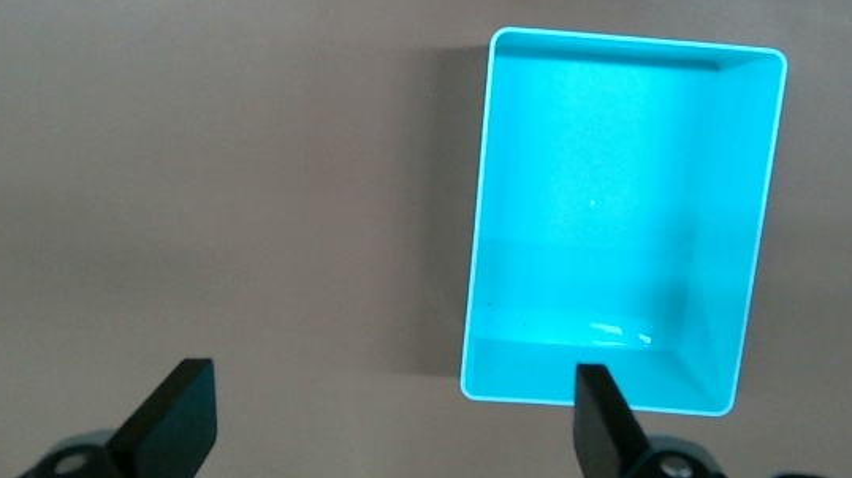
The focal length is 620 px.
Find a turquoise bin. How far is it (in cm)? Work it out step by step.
Position in the image: (629, 152)
Edges: (477, 211), (761, 236)
Apparent size = √((761 − 477)² + (236 − 211)²) = 285 px
Real size ≈ 24.2 cm
Distance from the camera = focal length × real size ÷ apparent size = 620 × 24.2 ÷ 285 = 52.6 cm
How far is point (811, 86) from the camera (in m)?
0.56
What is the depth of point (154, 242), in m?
0.59
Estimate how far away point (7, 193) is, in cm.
57.9
